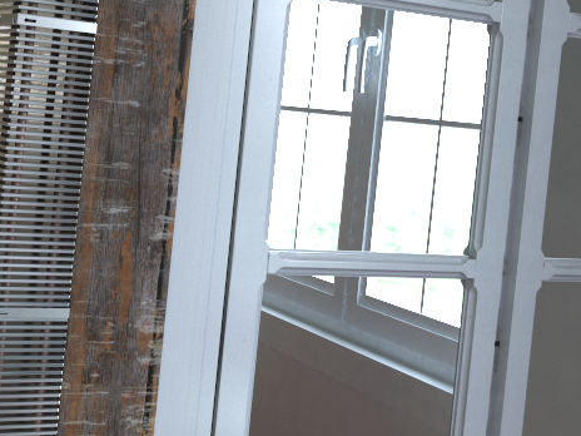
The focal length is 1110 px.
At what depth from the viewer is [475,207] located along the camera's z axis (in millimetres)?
1917

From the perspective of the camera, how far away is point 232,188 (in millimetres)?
1662

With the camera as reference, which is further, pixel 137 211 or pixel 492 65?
pixel 492 65

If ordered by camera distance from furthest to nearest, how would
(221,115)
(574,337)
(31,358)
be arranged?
(574,337), (221,115), (31,358)

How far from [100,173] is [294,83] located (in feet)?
1.15

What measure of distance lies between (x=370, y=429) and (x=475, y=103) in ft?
1.85

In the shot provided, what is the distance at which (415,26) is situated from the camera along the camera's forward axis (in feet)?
5.93

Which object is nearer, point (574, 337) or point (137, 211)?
point (137, 211)

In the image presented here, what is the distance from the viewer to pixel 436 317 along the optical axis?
191 centimetres

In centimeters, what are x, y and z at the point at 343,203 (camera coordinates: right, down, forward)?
(8, -2, 178)

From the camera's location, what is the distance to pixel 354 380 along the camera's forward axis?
184cm

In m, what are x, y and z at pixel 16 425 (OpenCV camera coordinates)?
(-0.37, 0.28, 1.52)

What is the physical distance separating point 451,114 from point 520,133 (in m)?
0.16

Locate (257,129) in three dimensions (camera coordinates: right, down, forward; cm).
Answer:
(-5, -13, 167)

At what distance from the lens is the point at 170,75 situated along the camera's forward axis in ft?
5.18

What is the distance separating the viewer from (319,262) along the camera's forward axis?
5.76ft

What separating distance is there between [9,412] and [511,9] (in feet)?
3.42

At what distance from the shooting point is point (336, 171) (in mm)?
1767

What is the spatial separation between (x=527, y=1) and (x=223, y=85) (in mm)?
592

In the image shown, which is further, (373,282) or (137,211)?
(373,282)

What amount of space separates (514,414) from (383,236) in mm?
421

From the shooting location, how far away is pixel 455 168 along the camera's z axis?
189 cm

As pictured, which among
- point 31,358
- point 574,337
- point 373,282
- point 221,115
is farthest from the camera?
point 574,337
